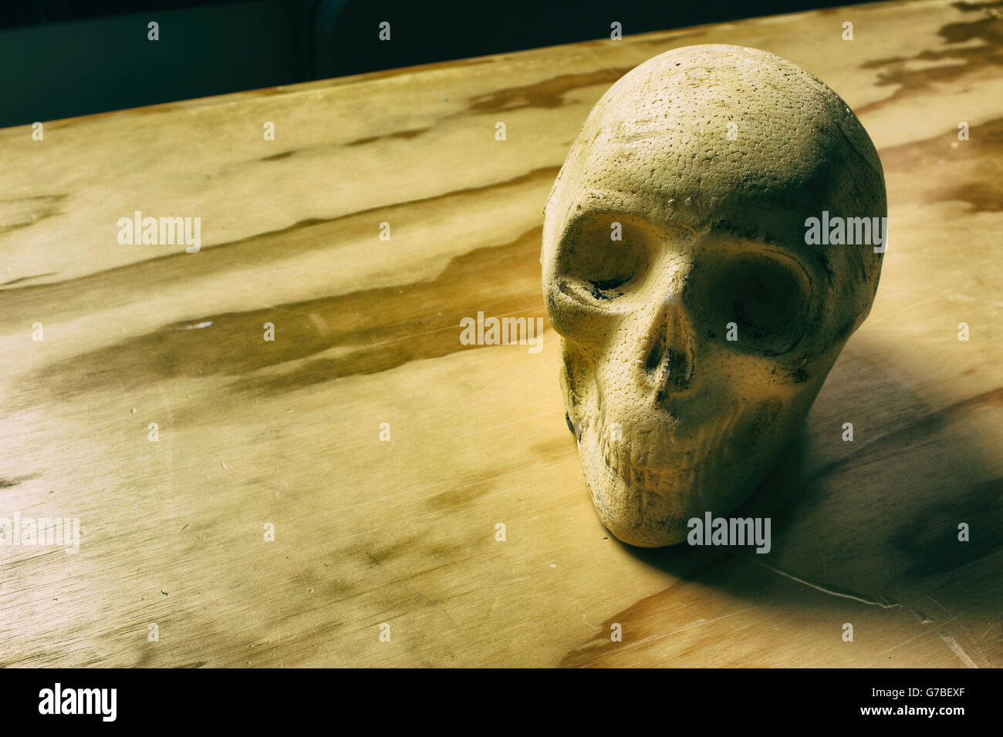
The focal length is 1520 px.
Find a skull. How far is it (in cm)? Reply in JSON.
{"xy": [701, 277], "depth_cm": 52.8}
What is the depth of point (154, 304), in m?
0.689
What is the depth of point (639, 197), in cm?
52.7
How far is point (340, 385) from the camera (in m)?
0.647
